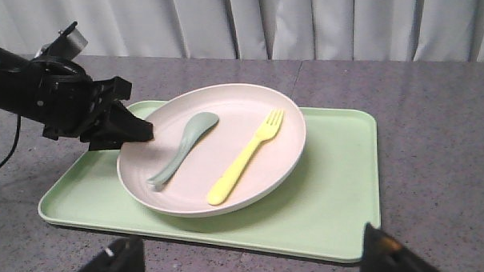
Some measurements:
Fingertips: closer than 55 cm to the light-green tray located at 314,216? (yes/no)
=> Yes.
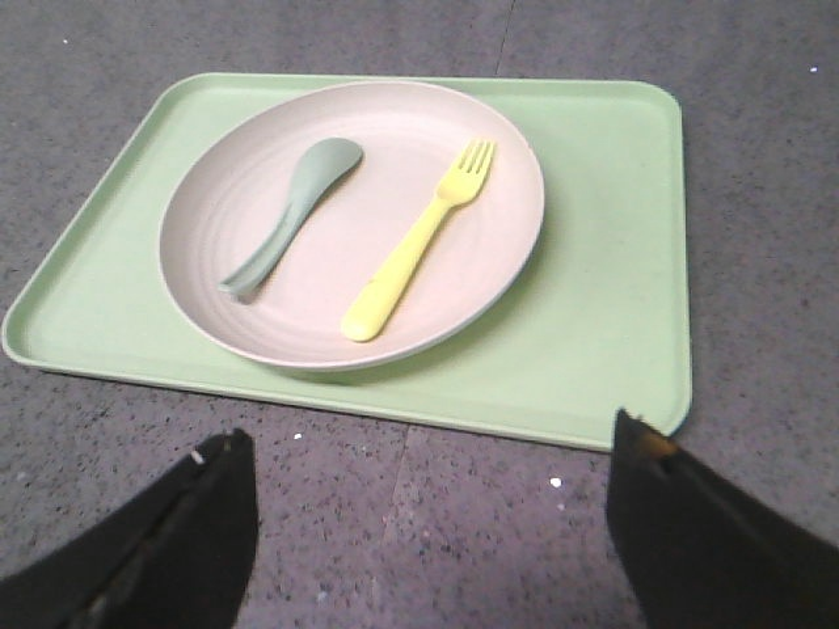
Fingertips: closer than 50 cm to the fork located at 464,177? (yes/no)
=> Yes.
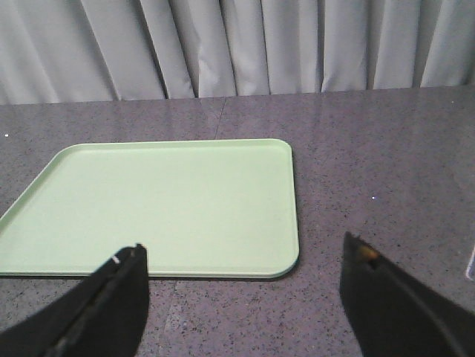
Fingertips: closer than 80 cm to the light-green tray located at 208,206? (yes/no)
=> Yes.
